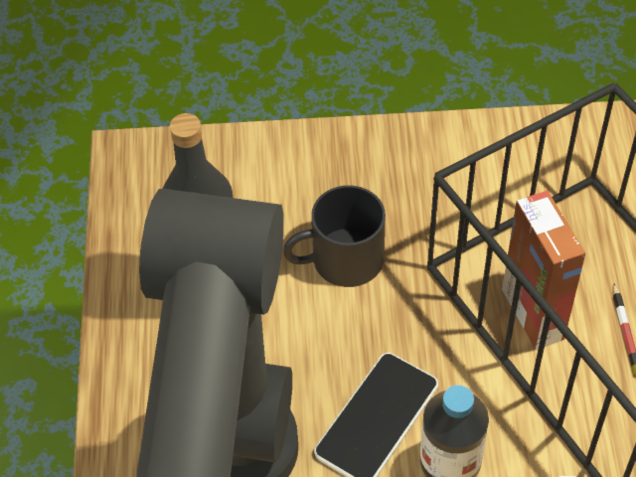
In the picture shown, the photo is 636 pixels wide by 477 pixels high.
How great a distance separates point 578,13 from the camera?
298.7 centimetres

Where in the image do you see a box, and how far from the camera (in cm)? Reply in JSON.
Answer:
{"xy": [544, 263], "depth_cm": 140.9}

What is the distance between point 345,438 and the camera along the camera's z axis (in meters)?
1.46

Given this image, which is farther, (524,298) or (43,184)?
(43,184)

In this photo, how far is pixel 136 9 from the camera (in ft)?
9.92

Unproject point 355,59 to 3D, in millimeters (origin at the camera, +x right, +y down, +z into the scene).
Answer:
(80, -386, 2925)

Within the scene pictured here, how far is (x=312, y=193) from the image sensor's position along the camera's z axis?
165.8cm

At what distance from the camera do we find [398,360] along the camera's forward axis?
1512 mm

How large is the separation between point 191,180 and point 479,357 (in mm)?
391

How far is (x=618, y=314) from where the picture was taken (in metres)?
1.54

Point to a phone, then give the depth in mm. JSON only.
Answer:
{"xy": [376, 417], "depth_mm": 1471}

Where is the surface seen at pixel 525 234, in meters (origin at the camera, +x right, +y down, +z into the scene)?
(0.219, -0.005, 1.436)

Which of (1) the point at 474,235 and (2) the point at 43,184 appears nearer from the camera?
(1) the point at 474,235

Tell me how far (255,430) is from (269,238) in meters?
0.28

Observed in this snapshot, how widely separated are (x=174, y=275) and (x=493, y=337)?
20.40 inches

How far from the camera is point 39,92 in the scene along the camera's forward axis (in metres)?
2.89

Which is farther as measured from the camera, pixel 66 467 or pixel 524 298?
pixel 66 467

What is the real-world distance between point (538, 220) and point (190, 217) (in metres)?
0.43

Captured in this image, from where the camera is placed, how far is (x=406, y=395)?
1.49 meters
